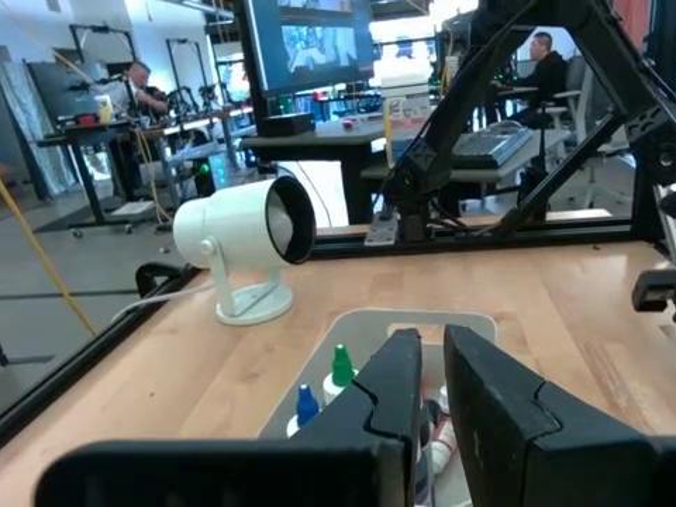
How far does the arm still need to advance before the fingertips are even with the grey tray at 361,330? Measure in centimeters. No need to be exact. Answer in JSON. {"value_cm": 27}
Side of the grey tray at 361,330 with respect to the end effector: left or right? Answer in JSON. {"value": "left"}
